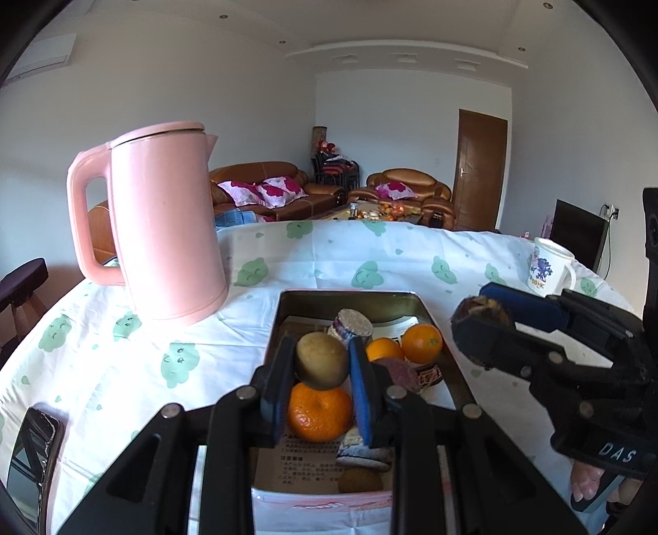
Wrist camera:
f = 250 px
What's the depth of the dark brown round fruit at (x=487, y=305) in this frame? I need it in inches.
I'd say 4.0 in.
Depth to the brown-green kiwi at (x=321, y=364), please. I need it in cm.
The depth is 10.3 cm.
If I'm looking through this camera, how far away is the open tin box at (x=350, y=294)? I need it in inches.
10.3 in.
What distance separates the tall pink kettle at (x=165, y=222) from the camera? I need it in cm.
21.8 cm.
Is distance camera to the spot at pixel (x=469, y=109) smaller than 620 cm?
yes
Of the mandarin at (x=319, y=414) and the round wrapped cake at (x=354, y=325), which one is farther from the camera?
the round wrapped cake
